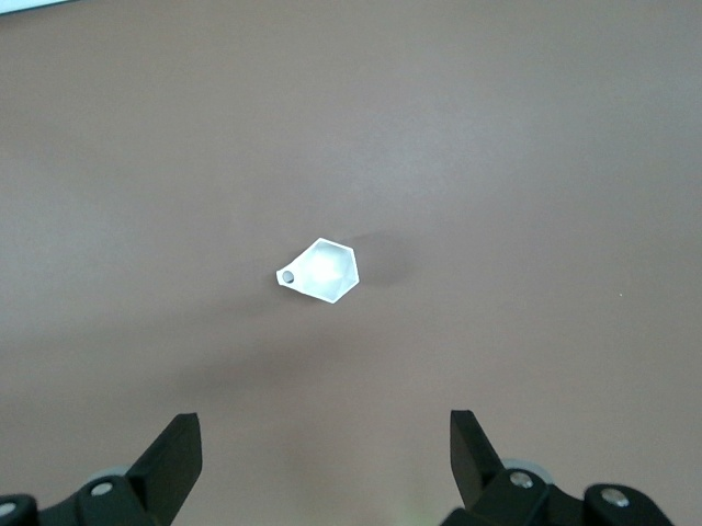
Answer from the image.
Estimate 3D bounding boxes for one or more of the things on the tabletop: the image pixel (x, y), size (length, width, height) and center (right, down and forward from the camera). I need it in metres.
white plastic scoop: [327, 270], [0.109, 0.082, 0.052], [-0.042, 0.007, 0.627] m

